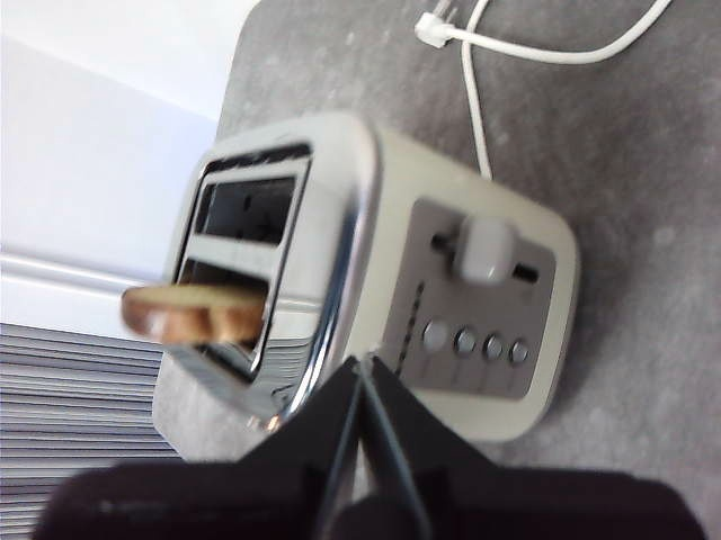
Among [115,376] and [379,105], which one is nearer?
[379,105]

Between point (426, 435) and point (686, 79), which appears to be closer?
point (426, 435)

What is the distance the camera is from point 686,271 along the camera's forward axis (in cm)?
27.2

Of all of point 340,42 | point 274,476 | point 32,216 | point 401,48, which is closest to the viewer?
point 274,476

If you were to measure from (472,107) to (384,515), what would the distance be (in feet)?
1.311

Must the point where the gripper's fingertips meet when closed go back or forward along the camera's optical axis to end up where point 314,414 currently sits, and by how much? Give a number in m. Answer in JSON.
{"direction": "back", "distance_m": 0.038}

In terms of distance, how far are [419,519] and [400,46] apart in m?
0.540

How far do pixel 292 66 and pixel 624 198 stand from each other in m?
0.580

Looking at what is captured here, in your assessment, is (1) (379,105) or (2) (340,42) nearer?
(1) (379,105)

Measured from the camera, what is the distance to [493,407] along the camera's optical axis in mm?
271

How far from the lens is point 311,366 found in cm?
20.9

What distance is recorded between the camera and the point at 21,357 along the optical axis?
131.7cm

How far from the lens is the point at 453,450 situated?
0.085 m

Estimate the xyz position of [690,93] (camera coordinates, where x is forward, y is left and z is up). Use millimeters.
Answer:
(291, -183, 100)

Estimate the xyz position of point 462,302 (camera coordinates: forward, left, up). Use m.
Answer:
(0.241, -0.044, -0.016)

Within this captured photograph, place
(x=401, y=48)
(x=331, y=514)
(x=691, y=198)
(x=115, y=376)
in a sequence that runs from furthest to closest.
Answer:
1. (x=115, y=376)
2. (x=401, y=48)
3. (x=691, y=198)
4. (x=331, y=514)

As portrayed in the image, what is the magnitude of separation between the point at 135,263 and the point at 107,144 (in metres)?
0.338

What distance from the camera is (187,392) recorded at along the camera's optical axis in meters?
0.794

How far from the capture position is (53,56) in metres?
1.329

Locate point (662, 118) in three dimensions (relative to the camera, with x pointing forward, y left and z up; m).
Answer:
(0.300, -0.173, 0.088)

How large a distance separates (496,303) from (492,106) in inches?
8.66

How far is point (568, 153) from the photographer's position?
34.7cm

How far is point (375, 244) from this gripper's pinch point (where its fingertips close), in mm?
83

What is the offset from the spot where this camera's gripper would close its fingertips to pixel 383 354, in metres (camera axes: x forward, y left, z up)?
(0.085, -0.006, -0.012)

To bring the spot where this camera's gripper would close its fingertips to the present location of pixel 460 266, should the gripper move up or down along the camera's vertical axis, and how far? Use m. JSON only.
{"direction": "up", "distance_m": 0.027}

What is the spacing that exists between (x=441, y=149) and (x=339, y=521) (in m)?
0.410

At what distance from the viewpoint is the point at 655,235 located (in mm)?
289
